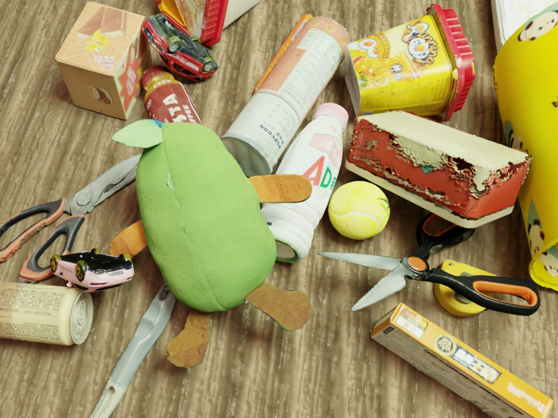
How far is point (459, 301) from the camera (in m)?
0.558
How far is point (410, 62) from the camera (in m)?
0.586
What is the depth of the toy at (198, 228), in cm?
53.0
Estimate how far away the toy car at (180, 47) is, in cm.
65.8
